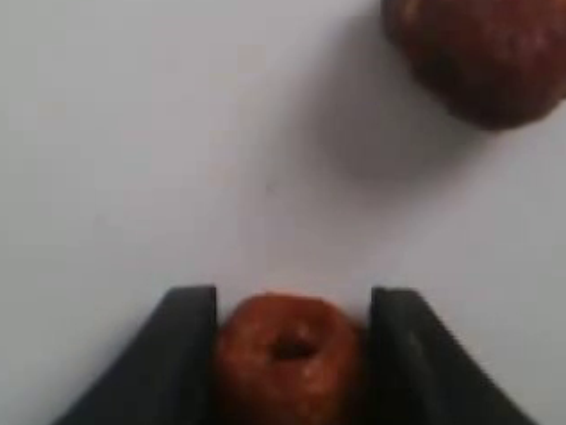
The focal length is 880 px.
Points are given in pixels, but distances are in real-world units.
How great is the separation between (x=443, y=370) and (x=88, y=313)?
59 millimetres

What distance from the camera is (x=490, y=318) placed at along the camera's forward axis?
0.13 meters

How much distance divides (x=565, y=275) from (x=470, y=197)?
1.8 centimetres

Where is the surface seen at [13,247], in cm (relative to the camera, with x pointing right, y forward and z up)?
(-3.9, 13.1, -0.5)

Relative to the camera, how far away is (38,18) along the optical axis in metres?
0.12

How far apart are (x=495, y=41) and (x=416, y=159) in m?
0.03

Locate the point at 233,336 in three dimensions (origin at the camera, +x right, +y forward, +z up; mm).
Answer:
(-7, 119, -16)

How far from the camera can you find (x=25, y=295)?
13.2cm

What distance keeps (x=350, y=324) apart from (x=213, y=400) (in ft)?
0.07

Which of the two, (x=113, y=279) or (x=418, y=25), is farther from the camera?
(x=113, y=279)

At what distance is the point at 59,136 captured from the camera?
0.13 metres

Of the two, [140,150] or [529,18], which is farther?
[140,150]

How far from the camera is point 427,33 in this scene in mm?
109

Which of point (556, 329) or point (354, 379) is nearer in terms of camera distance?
point (354, 379)

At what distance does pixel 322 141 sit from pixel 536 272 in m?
0.04

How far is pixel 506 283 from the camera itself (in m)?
0.13

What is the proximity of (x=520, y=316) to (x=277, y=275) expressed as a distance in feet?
0.12

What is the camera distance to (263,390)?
4.35 inches

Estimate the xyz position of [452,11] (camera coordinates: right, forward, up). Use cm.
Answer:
(2.1, 10.6, 2.5)

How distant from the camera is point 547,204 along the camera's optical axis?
129 millimetres

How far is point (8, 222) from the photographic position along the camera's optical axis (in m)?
0.13
